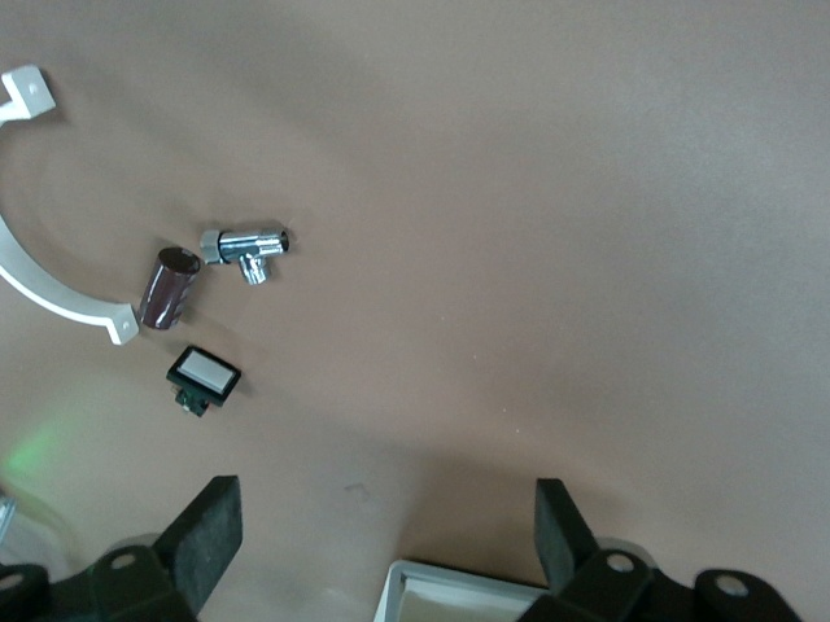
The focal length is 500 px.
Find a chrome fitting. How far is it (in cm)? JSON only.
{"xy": [247, 245], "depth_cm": 34.5}
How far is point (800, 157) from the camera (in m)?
0.293
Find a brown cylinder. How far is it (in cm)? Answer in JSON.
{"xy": [167, 289], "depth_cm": 36.2}
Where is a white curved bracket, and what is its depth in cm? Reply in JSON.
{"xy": [53, 292], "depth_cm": 39.4}
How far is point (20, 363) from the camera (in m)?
0.455
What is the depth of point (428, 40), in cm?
28.4
